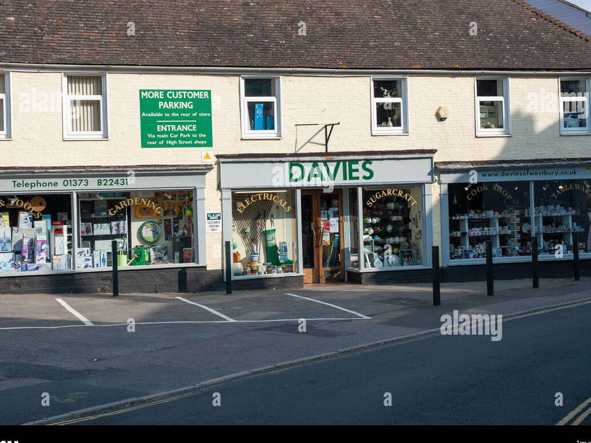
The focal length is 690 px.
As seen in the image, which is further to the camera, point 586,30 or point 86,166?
point 586,30

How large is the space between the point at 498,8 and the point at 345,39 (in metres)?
5.98

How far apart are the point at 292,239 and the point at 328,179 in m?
1.88

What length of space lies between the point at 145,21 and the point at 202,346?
10.6 metres

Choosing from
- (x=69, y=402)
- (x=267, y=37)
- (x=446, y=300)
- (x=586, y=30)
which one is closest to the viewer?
(x=69, y=402)

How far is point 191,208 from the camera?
18.0 m

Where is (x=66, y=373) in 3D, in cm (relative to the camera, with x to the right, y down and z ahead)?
(-304, 202, 929)

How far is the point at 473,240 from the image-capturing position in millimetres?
19982

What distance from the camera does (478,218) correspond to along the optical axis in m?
19.9

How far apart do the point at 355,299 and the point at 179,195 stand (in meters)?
5.29

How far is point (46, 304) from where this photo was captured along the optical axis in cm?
1496

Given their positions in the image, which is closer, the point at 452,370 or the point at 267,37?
the point at 452,370

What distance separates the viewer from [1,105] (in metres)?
16.6

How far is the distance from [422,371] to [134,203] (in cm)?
1072

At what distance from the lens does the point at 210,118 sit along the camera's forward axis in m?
17.8

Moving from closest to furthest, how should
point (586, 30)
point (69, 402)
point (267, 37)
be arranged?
point (69, 402), point (267, 37), point (586, 30)

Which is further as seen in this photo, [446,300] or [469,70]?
[469,70]

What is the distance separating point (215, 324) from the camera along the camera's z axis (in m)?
13.1

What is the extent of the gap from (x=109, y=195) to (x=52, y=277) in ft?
7.91

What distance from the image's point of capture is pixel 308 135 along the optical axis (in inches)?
727

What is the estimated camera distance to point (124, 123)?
17.2 m

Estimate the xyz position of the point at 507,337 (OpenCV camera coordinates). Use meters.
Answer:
(3.39, 1.85, 11.08)

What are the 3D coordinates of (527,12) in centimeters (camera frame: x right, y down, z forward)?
(752, -677, 2221)
